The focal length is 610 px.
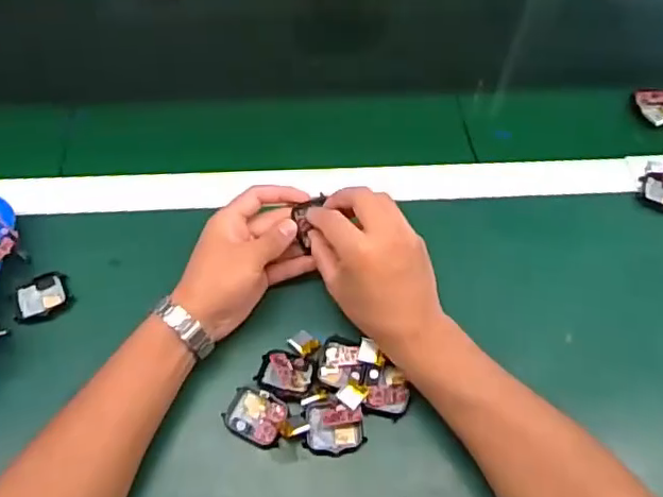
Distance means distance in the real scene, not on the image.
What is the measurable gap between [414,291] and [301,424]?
0.440 ft

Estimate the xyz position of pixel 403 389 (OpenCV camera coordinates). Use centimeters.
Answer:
(5.6, 11.0, 47.6)

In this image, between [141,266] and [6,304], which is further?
[141,266]

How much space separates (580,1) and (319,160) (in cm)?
45.4

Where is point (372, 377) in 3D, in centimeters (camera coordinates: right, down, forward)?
(3.2, 10.2, 47.9)

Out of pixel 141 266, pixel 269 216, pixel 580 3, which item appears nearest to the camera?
pixel 269 216

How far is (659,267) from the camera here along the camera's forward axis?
532mm

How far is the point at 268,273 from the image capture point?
0.509 meters

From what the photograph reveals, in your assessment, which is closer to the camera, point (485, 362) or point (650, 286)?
point (485, 362)

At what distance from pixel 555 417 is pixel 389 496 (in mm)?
132

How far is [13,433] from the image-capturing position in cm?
50.1

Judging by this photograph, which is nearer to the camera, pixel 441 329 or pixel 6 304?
pixel 441 329

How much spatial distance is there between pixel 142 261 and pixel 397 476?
0.300 m

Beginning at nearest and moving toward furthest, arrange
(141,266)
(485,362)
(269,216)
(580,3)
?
(485,362)
(269,216)
(141,266)
(580,3)

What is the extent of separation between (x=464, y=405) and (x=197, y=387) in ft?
0.666

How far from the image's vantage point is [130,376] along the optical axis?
17.14 inches

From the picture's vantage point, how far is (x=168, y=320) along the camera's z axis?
0.443 m

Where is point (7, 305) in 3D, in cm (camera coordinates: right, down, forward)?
(-26.9, 4.7, 50.3)

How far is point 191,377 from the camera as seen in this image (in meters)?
0.473

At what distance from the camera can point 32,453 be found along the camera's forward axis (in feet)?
1.314

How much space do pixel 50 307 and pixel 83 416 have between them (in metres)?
0.131

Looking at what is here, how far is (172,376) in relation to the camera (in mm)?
450

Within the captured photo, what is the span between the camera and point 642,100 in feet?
2.065
